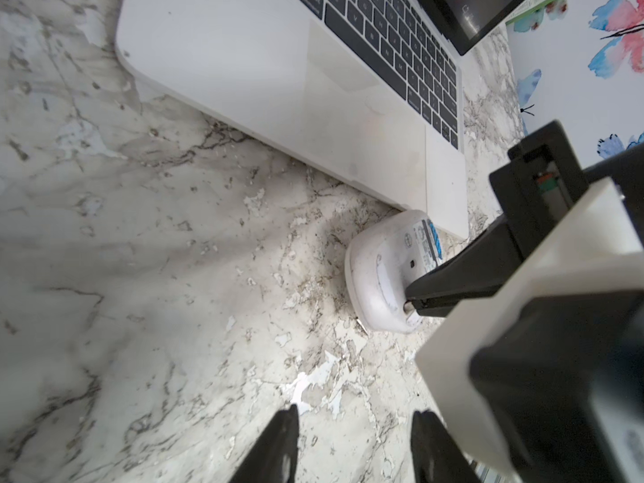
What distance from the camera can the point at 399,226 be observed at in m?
0.184

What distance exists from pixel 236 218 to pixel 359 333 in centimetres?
10.5

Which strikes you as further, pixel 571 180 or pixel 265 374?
pixel 265 374

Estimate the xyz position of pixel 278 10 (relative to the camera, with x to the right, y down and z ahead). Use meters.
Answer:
(-0.024, -0.124, 0.183)

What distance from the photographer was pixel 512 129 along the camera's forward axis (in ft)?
1.699

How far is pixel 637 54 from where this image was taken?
1.570 feet

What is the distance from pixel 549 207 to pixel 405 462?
20.7cm

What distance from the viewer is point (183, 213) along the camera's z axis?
5.47 inches

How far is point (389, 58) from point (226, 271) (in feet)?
0.711

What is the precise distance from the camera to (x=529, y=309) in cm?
5.9

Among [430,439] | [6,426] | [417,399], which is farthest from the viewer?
[417,399]

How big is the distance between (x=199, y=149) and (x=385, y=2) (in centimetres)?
22.1

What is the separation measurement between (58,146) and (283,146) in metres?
0.089

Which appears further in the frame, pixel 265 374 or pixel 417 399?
pixel 417 399

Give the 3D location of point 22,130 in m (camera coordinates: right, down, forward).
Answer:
(-0.097, -0.034, 0.111)

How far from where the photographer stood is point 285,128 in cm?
17.3

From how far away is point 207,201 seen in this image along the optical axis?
0.480 ft

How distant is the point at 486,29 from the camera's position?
33.1 centimetres

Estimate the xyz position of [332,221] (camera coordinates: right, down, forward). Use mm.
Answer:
(8, -12, 196)

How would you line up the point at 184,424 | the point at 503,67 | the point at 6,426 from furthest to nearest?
the point at 503,67
the point at 184,424
the point at 6,426

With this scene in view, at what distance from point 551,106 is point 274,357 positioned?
0.723 metres

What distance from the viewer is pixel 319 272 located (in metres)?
0.183

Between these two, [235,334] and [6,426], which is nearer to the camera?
[6,426]
